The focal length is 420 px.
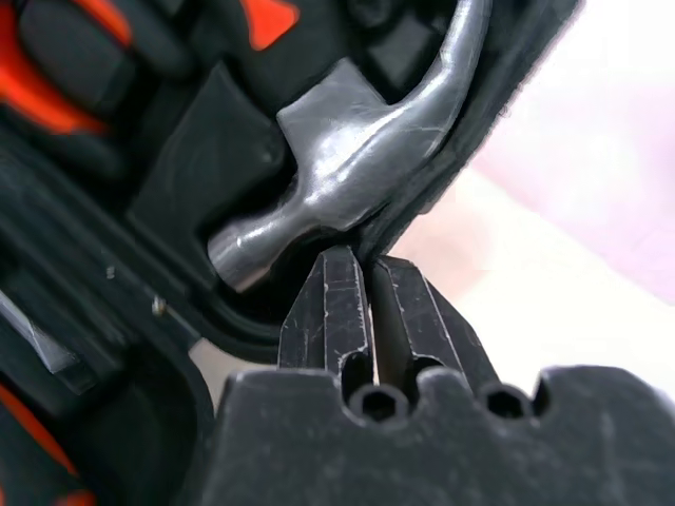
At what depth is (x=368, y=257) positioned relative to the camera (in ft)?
0.38

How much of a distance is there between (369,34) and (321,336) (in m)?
0.08

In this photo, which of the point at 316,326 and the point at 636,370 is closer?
the point at 316,326

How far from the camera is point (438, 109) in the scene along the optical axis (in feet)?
0.32

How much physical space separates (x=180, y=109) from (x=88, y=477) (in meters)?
0.11

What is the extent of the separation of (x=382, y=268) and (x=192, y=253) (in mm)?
65

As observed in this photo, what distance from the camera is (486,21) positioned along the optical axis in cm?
9.3

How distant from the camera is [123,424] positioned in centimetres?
11.2

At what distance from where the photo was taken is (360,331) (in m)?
0.07

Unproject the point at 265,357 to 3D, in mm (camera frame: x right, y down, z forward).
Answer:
(-21, 33, 127)

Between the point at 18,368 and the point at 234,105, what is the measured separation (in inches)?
3.64

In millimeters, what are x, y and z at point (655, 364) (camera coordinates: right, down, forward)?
(159, 57, 205)

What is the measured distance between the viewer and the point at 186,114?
128mm

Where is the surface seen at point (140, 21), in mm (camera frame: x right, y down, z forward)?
(-59, -70, 127)

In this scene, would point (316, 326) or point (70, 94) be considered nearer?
point (316, 326)

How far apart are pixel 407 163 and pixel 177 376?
0.288ft

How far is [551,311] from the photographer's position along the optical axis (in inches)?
8.00

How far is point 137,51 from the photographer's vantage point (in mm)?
130

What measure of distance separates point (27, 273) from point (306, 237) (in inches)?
3.30

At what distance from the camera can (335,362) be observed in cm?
6.2

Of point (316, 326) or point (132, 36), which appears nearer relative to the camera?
point (316, 326)

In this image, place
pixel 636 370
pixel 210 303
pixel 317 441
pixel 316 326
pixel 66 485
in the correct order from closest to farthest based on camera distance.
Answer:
1. pixel 317 441
2. pixel 316 326
3. pixel 66 485
4. pixel 210 303
5. pixel 636 370

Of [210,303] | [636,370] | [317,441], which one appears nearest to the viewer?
[317,441]
